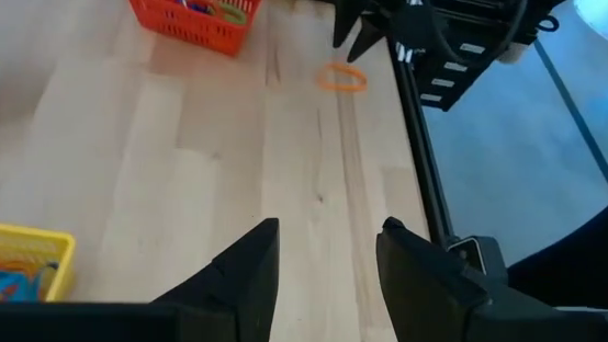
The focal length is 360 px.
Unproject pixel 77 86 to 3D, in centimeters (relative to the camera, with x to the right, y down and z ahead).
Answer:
(-24.5, -9.2, 37.3)

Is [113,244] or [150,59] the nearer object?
[113,244]

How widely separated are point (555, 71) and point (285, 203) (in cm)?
239.4

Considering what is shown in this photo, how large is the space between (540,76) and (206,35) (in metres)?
2.241

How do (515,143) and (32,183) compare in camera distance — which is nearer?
(32,183)

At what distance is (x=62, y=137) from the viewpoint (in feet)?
1.116

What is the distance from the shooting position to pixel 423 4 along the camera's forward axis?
1.151 feet

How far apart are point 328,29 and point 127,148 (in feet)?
1.097

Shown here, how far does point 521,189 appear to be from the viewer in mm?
1570

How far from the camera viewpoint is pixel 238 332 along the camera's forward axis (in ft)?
0.197

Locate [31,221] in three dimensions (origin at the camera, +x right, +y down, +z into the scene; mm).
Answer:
(-236, 44, 296)

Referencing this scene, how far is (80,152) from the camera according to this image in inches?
13.29

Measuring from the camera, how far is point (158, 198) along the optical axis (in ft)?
1.100

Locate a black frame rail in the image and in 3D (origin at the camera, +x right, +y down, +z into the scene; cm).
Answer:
(423, 179), at (14.2, 1.0, 42.9)

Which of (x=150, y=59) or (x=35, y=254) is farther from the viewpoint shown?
(x=150, y=59)

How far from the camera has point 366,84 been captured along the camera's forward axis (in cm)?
48.8

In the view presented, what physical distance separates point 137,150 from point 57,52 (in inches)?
6.33

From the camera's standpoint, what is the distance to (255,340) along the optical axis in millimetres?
73
